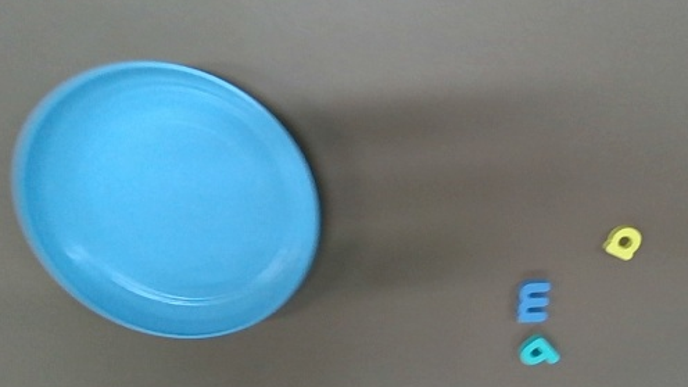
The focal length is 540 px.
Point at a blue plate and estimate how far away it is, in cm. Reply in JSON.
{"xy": [167, 204], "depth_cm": 38.3}
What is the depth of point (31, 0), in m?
0.332
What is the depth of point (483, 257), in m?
0.424
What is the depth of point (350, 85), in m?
0.366
